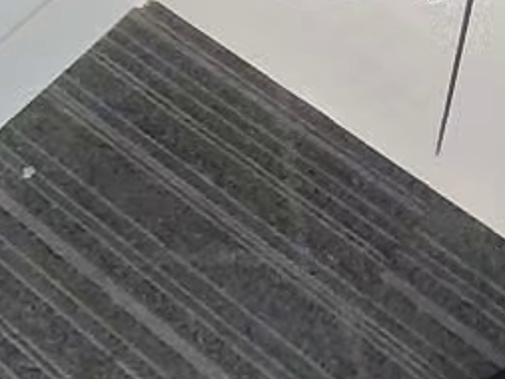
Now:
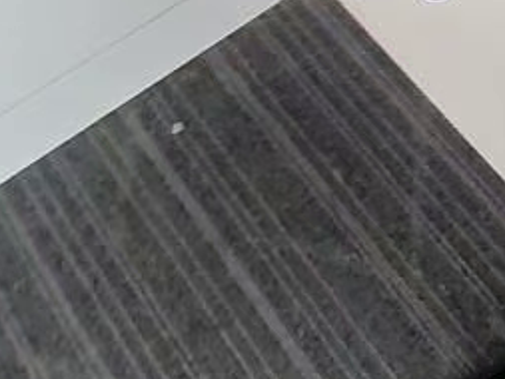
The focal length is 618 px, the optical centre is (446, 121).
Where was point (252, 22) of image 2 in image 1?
[89, 52]
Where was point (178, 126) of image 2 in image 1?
[29, 170]
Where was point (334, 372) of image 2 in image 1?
[241, 366]
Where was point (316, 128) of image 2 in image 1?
[176, 140]
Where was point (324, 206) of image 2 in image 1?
[199, 212]
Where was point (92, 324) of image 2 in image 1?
out of view
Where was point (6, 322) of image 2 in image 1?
out of view
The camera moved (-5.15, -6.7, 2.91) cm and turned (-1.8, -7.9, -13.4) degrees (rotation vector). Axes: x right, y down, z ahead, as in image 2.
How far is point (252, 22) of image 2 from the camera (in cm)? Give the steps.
Match in image 1: (89, 52)
Lens distortion: small
Corrected for the turn = (89, 52) rotated by (1.8, 7.9, 13.4) degrees = (218, -29)
Shift in y = -29 - 22 = -51 px
Pixels from centre = -29 - 121 = -150 px
Depth = (focal length * move down - pixels from centre * move ahead) / shift = (618 * (-6.7) - (-150) * 2.91) / (-51) = (-4140.6 - (-436.5)) / (-51) = -3704.1 / (-51) = 72.6 cm
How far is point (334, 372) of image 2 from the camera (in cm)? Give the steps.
Match in image 1: (241, 366)
Lens distortion: small
Corrected for the turn = (241, 366) rotated by (1.8, 7.9, 13.4) degrees = (287, 293)
Shift in y = 293 - 372 = -79 px
Pixels from centre = 293 - 121 = 172 px
Depth = (focal length * move down - pixels from centre * move ahead) / shift = (618 * (-6.7) - 172 * 2.91) / (-79) = (-4140.6 - 500.52) / (-79) = -4641.12 / (-79) = 58.7 cm
